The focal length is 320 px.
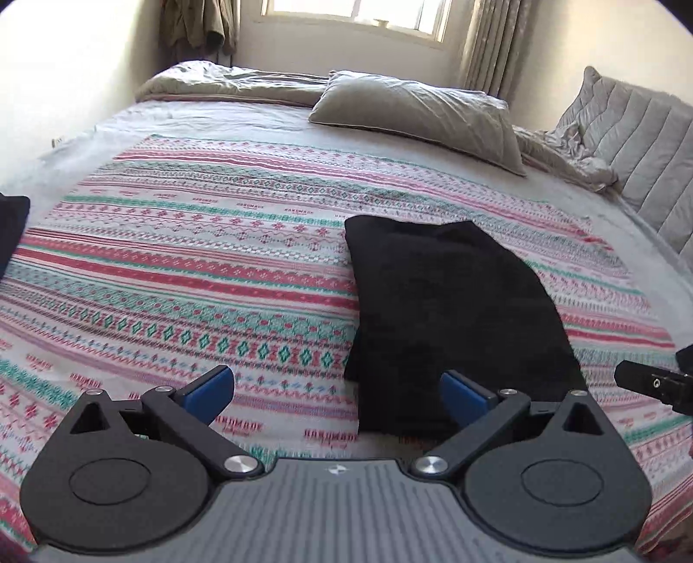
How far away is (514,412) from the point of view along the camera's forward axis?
0.08 metres

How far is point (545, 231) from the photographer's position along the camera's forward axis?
0.54 meters

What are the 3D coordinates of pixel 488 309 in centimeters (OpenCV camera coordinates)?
(14.4, 1.3, 28.3)

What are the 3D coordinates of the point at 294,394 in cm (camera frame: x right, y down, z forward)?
(-3.2, 7.3, 22.9)

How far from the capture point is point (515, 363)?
23.6cm

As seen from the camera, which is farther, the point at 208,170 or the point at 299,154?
the point at 299,154

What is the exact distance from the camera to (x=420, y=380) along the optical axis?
20.6 centimetres

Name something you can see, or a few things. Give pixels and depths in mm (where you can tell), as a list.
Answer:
- padded grey headboard (641, 143)
- grey pillow (416, 113): 765 mm
- patterned blanket (173, 277): 295 mm
- black pants (451, 303): 275 mm

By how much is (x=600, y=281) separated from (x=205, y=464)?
0.65 meters

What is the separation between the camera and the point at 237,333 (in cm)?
26.1

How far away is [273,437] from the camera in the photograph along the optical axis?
0.663 ft

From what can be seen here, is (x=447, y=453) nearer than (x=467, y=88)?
Yes

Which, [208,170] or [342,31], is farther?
[342,31]

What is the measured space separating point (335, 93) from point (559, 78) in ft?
5.85

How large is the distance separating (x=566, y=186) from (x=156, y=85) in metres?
1.55

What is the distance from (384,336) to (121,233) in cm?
33.9

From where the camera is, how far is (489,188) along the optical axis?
25.35 inches

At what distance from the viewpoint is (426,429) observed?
187 mm
